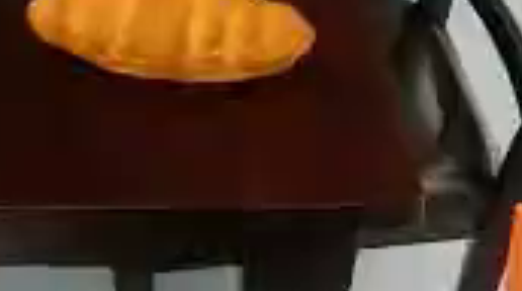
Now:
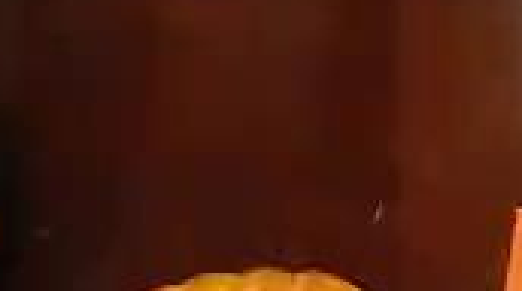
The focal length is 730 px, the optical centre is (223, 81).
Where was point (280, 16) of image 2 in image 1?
out of view
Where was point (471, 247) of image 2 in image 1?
out of view
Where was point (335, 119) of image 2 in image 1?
out of view
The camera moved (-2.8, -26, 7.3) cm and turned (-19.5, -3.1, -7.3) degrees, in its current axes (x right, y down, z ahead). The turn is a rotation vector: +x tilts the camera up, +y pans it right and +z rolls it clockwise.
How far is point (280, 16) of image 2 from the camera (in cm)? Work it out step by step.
Match in image 1: out of view, so can't triangulate
Depth ≈ 35.9 cm
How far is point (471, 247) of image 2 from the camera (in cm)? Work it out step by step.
Match in image 1: out of view, so can't triangulate
Depth ≈ 30.5 cm
